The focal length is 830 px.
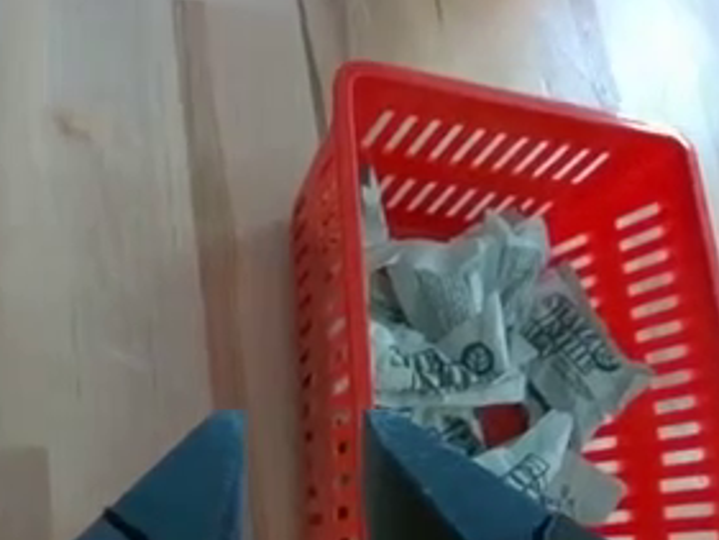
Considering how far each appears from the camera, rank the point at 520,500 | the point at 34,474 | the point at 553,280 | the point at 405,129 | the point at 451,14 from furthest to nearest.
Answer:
the point at 451,14 → the point at 553,280 → the point at 405,129 → the point at 34,474 → the point at 520,500

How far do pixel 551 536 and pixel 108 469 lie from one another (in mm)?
147

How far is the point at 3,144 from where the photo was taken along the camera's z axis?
0.21m

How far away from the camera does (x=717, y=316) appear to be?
23.3 centimetres

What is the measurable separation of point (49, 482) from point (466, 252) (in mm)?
123

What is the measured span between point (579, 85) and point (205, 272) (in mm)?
172

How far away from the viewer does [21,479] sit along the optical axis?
18.6 cm

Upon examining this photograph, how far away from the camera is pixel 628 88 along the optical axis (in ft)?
1.11

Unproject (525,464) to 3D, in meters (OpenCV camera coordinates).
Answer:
(0.043, 0.052, 0.226)

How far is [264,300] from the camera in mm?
233

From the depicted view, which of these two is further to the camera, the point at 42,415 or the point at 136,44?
the point at 136,44

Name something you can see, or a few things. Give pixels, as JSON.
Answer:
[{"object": "red basket", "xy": [518, 408]}]

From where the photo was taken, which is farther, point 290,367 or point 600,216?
point 600,216

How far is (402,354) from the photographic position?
206 mm

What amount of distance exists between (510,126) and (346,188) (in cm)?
6.1

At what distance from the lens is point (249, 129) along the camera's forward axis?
0.25 m

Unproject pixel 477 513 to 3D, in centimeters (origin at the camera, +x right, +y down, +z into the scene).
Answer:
(1.1, 2.3, 7.9)

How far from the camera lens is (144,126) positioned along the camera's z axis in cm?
23.5
